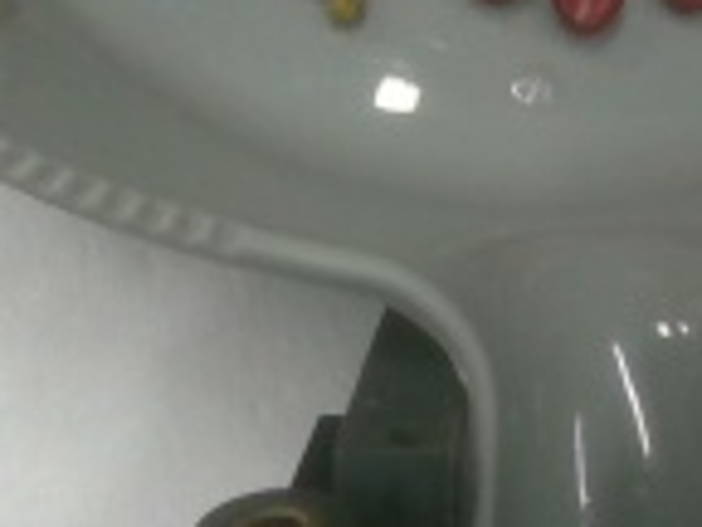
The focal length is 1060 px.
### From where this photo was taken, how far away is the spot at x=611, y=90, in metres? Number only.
0.111

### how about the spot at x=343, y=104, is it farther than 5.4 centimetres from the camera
Yes

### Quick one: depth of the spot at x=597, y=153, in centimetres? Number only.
10.7

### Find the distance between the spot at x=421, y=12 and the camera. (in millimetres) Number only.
115

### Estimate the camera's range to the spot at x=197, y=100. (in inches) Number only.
4.3

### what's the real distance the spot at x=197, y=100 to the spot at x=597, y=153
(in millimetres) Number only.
40

